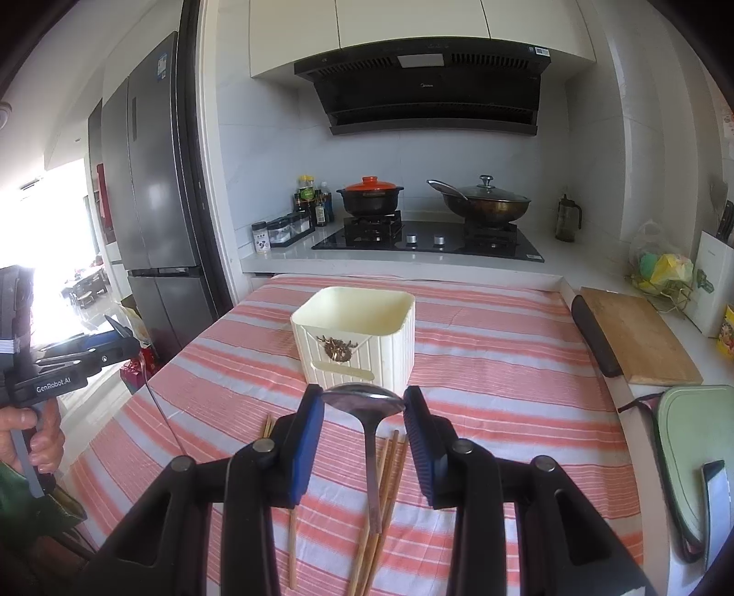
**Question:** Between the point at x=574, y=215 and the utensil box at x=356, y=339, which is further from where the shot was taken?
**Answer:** the point at x=574, y=215

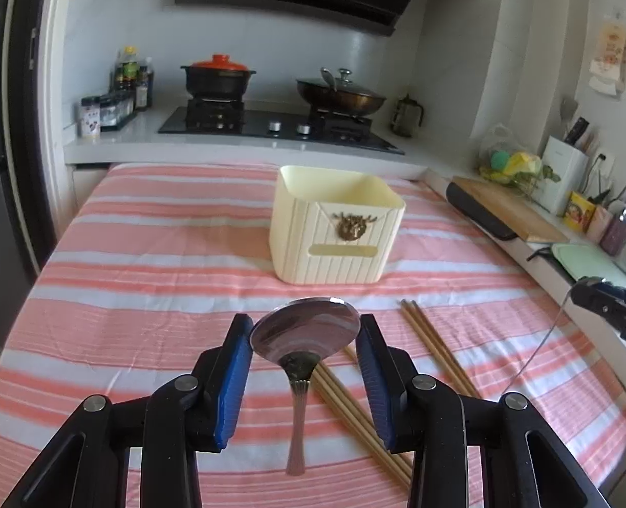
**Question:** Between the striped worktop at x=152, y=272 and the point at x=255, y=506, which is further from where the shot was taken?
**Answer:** the striped worktop at x=152, y=272

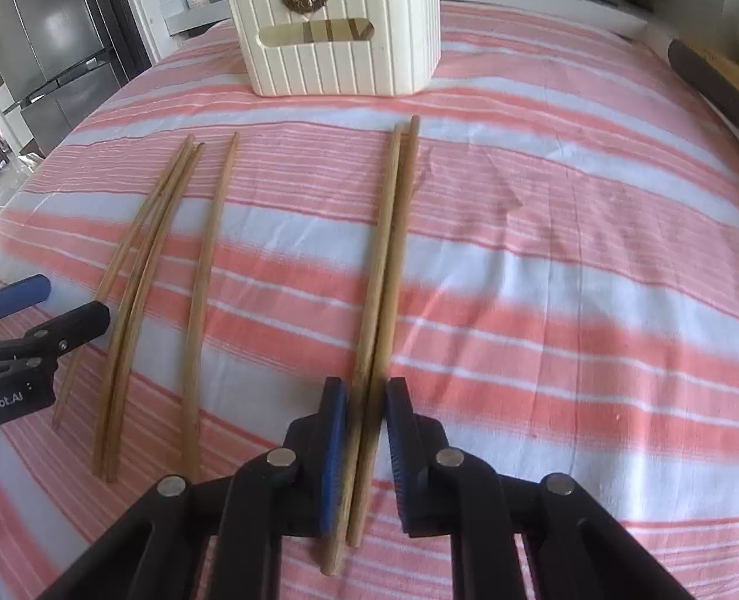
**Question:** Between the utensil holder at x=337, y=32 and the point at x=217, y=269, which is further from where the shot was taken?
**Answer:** the utensil holder at x=337, y=32

